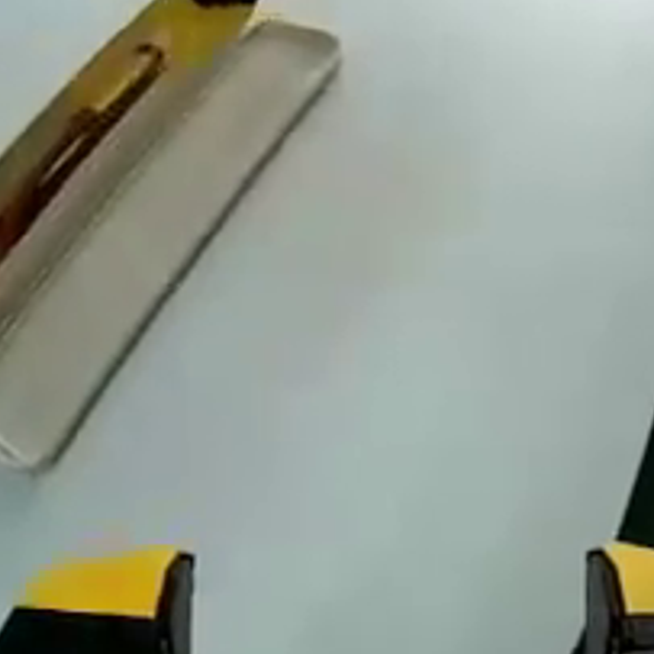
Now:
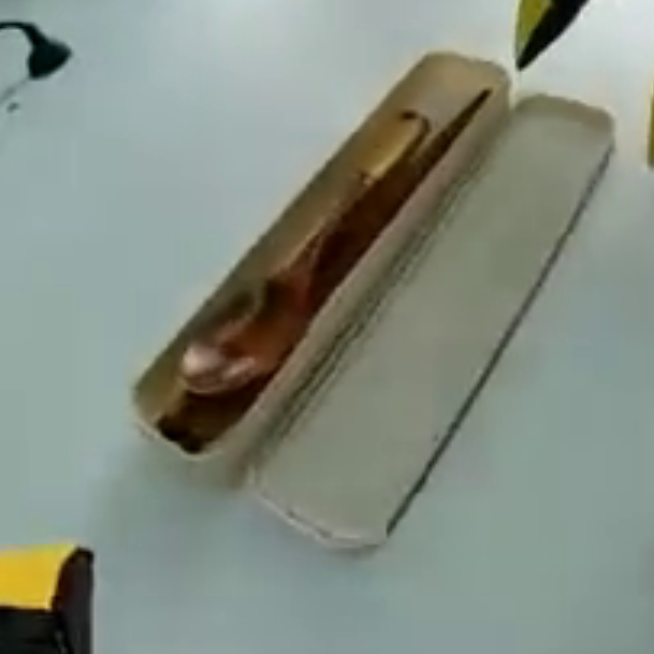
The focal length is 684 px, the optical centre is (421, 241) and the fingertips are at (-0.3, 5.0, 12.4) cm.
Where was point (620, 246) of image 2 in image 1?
[317, 171]
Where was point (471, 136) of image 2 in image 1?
[190, 66]
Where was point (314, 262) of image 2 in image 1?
[25, 195]
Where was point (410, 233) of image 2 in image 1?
[117, 163]
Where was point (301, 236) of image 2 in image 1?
[16, 172]
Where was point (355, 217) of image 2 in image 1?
[78, 151]
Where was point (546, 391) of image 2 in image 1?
[228, 314]
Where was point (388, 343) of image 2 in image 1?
[82, 266]
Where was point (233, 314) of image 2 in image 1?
out of view
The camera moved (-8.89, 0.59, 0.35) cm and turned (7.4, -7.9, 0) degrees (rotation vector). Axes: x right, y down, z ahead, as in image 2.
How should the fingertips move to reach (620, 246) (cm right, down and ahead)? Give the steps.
Same point in image 1: (317, 171)
Lens distortion: small
Without the rotation = (317, 171) rotated by (-7.4, 7.9, 0) degrees = (412, 260)
Parallax in x = 412 − 620 = -208 px
Pixels from centre = 412 − 421 = -9 px
Depth = (focal length × move right − pixels from centre × move ahead) / parallax = (684 × (-8.89) − (-9) × 0.35) / (-208) = (-6080.76 − (-3.15)) / (-208) = -6077.61 / (-208) = 29.2 cm
Right of the camera ≈ 8.8 cm
Down from the camera ≈ 0.2 cm
Offset = (right, down, depth) − fingertips = (8.8, 0.2, 29.2) − (-0.3, 5.0, 12.4) = (9.1, -4.8, 16.8) cm
Between the fingers? no
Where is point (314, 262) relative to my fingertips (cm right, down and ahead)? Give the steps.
Same point in image 1: (25, 195)
Lens distortion: too large to triangulate
Estimated depth ≈ 28.0 cm
Right of the camera = (x − centre x) × depth / focal length = (314 − 421) × 28.0 / 684 = -4.4 cm
Down from the camera = (y − centre y) × depth / focal length = (262 − 241) × 28.0 / 684 = 0.9 cm
Offset = (right, down, depth) − fingertips = (-4.4, 0.9, 28.0) − (-0.3, 5.0, 12.4) = (-4.1, -4.1, 15.6) cm
Between the fingers? no
